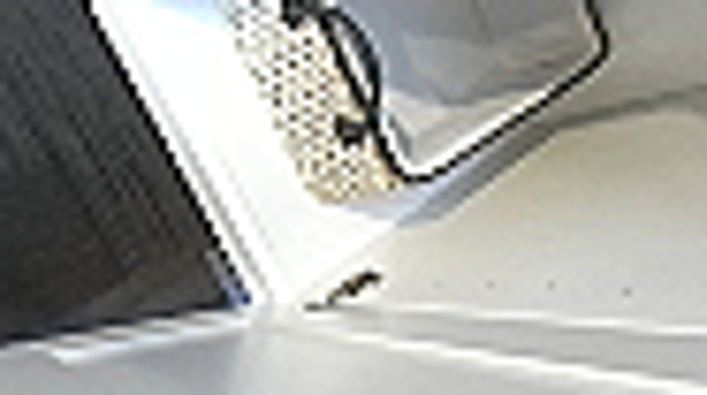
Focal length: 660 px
Q: Say how far the surface at 497,117 is from the surface at 247,72. In cm, please.
A: 30.3
Q: If you measured straight from the surface at 186,11 to the surface at 64,224 with a ruler, what would you get (cm)?
A: 28.3
Q: Checking: how far is the surface at 475,254 from my camera right now (cm)?
A: 66.7
